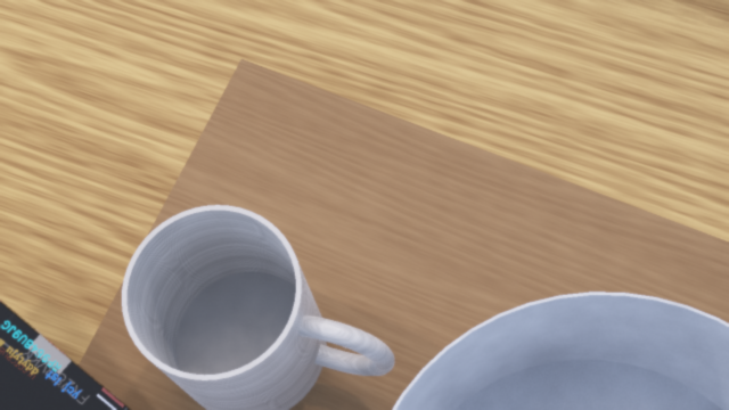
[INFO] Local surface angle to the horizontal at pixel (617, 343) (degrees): 84°
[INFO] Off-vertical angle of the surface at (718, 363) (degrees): 4°
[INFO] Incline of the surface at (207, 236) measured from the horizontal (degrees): 90°
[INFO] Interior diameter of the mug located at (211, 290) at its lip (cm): 7.7 centimeters
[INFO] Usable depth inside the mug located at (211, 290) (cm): 9.2 centimeters
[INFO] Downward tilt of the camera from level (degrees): 69°
